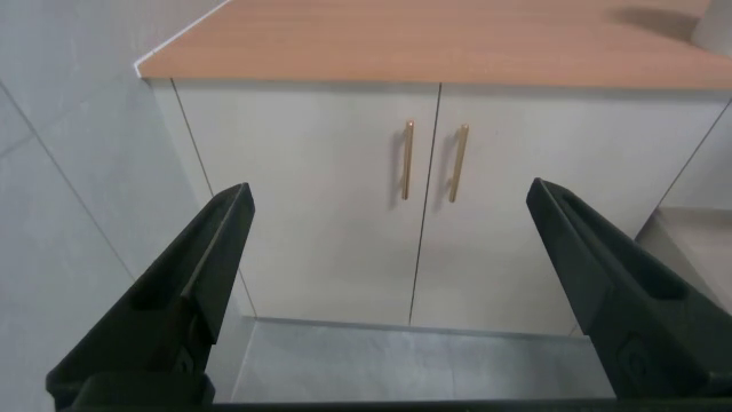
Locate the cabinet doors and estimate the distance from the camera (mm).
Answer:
(434, 196), 629 mm

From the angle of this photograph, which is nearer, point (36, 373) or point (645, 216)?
point (36, 373)

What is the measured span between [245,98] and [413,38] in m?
0.29

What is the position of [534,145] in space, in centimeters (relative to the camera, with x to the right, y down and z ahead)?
(25.2, -9.5, 54.3)

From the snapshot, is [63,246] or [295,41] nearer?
[63,246]

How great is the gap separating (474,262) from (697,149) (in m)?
0.39

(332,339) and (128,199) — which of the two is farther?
(332,339)

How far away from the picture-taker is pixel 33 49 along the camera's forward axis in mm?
364

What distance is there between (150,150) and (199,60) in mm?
151

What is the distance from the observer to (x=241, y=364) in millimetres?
959

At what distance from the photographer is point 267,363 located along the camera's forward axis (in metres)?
0.97

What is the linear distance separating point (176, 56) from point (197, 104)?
0.07m

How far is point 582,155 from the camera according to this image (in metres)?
0.55

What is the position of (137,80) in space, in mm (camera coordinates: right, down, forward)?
(-315, -181, 512)

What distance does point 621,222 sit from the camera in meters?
0.62

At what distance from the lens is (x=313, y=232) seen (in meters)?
0.72

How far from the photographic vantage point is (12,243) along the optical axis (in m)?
0.35

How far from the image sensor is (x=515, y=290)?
2.564 ft
